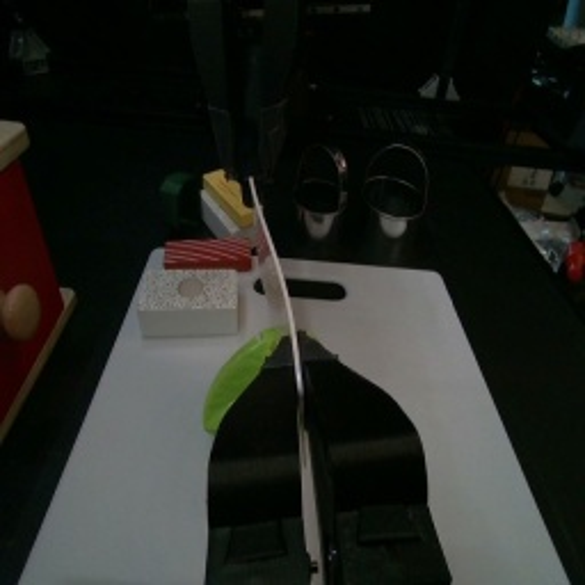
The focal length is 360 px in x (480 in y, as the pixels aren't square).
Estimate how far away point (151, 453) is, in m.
0.226
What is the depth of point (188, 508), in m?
0.207
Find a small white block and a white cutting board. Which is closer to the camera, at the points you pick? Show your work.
Small white block: at (172, 302), depth ≈ 27.9 cm
White cutting board: at (129, 503), depth ≈ 20.6 cm
Depths: 20.6 < 27.9
Closer: white cutting board
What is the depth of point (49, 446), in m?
0.227
